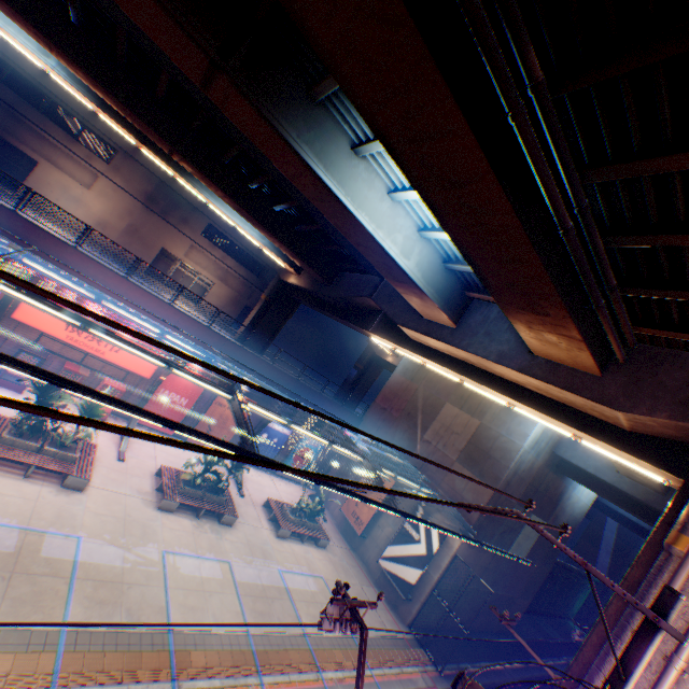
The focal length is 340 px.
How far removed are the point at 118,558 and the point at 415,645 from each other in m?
15.6

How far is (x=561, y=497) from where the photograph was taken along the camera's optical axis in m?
25.1

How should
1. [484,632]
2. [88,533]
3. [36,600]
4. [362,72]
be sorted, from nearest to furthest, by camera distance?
[362,72] → [36,600] → [88,533] → [484,632]

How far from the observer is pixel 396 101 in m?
5.54

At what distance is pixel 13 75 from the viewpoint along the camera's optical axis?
28516mm

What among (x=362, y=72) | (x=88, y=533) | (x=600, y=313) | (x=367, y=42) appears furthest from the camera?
(x=88, y=533)

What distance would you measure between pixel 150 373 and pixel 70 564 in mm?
10792

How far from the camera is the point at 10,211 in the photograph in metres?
15.3

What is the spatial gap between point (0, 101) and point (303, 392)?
112 ft

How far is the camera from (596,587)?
45.5 m

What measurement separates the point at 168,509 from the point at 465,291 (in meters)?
16.1

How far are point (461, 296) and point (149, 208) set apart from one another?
3426cm

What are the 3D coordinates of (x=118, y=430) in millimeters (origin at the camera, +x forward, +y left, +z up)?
(1654, 1083, -411)

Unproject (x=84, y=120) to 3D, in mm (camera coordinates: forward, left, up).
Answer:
(30609, 23101, 19944)

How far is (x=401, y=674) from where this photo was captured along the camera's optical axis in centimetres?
1557

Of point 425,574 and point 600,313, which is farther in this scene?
point 425,574

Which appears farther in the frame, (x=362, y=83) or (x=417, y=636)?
(x=417, y=636)

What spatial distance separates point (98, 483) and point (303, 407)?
16202mm

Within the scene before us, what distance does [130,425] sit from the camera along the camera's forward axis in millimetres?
18234

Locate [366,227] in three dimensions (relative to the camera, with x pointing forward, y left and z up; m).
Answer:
(10.87, -0.70, 3.68)

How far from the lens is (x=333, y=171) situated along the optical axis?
9812 millimetres

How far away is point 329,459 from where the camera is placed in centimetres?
2758

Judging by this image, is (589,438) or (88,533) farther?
(88,533)
